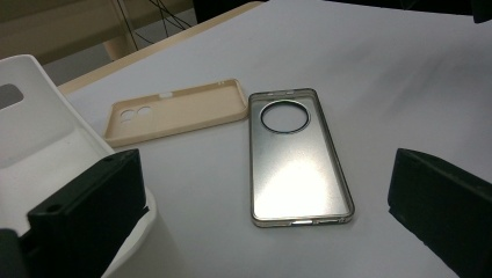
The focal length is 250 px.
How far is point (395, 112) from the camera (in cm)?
27.9
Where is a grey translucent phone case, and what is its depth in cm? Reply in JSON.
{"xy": [299, 189], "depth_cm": 21.6}
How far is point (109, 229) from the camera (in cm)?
6.9
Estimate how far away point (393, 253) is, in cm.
17.1
